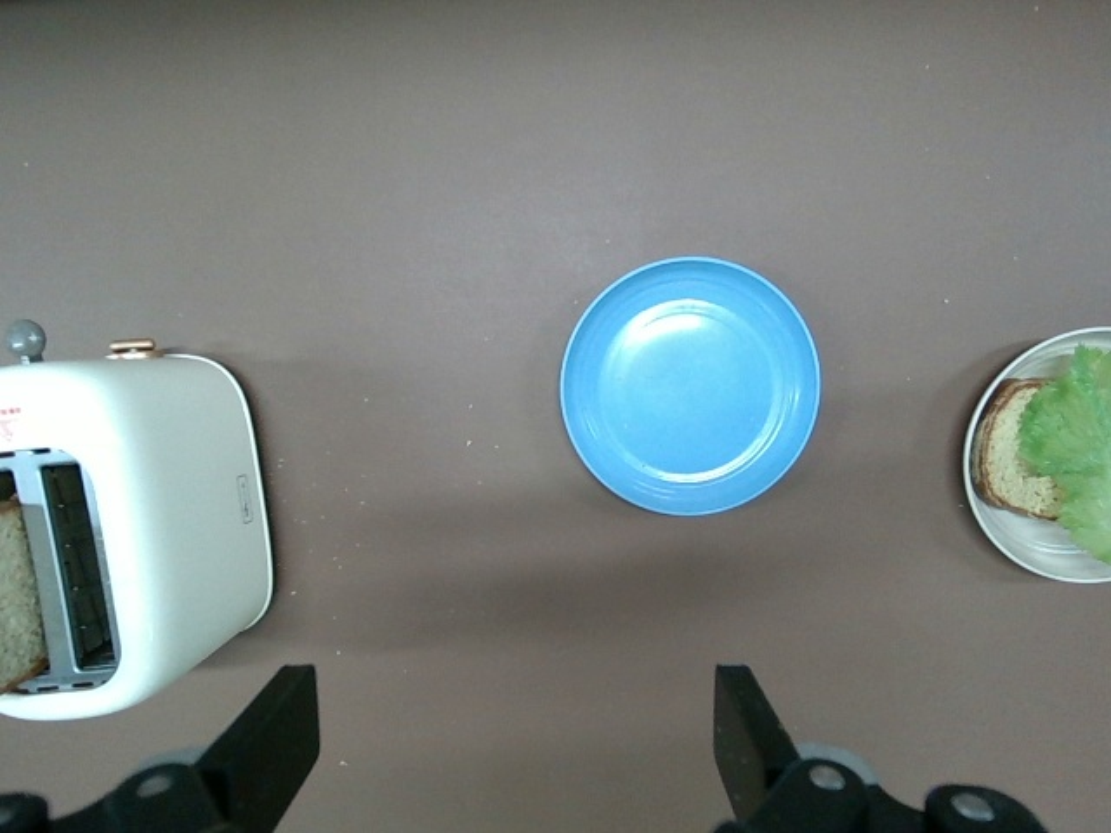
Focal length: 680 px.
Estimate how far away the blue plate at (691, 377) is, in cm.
52.5
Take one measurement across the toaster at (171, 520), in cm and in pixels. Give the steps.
Physical span: about 16.1 cm
Edge pixels: (25, 520), (266, 520)
Span in pixels = 266 - 25 = 241 px
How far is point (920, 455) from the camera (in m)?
0.542
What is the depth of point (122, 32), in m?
0.529
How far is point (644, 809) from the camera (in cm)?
57.8
